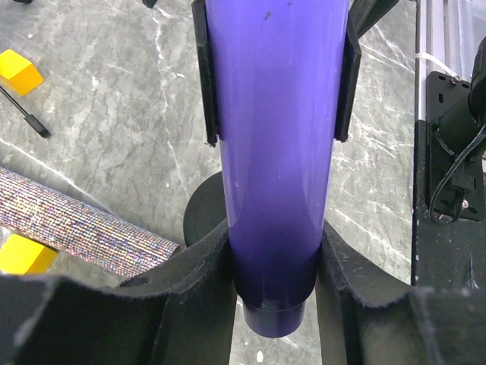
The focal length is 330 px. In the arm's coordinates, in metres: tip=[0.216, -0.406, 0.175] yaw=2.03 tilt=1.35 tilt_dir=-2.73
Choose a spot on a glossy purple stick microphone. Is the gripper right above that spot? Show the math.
Glossy purple stick microphone: pixel (276, 38)
Where the gripper would land: (279, 223)
Error right in the picture ≈ -0.017 m
Error up in the picture ≈ 0.007 m
Picture right, in the arm's axes = (cos(yaw), sin(yaw)) = (cos(2.03), sin(2.03)) = (-0.443, 0.896)
Picture up, in the arm's axes = (-sin(yaw), cos(yaw)) = (-0.896, -0.443)
Move = error right * picture right + error up * picture up = -0.017 * (-0.443, 0.896) + 0.007 * (-0.896, -0.443) = (0.001, -0.018) m
New position = tip + move = (0.216, -0.406) + (0.001, -0.018) = (0.217, -0.424) m
Distance to move = sqrt(0.001^2 + (-0.018)^2) = 0.018 m
Lined up (within 0.02 m)? 0.018 < 0.02, so yes
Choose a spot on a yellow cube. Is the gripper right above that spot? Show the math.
Yellow cube: pixel (15, 70)
Where the gripper would land: (279, 223)
Error right in the picture ≈ -0.224 m
Error up in the picture ≈ 0.168 m
Picture right, in the arm's axes = (cos(yaw), sin(yaw)) = (cos(2.03), sin(2.03)) = (-0.443, 0.896)
Picture up, in the arm's axes = (-sin(yaw), cos(yaw)) = (-0.896, -0.443)
Move = error right * picture right + error up * picture up = -0.224 * (-0.443, 0.896) + 0.168 * (-0.896, -0.443) = (-0.051, -0.275) m
New position = tip + move = (0.216, -0.406) + (-0.051, -0.275) = (0.165, -0.681) m
Distance to move = sqrt((-0.051)^2 + (-0.275)^2) = 0.280 m
Lined up (within 0.02 m)? 0.280 >= 0.02, so no
